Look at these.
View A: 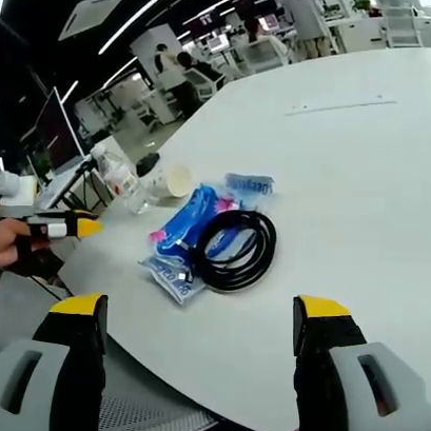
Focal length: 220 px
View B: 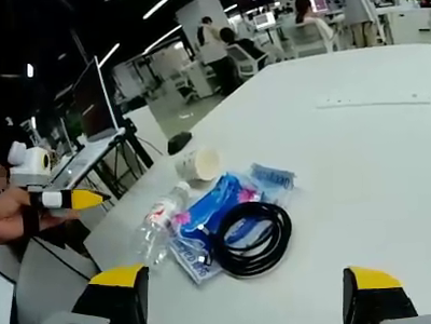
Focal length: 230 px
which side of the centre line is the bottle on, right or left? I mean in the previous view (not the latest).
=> Left
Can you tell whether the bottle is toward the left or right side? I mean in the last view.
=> Left
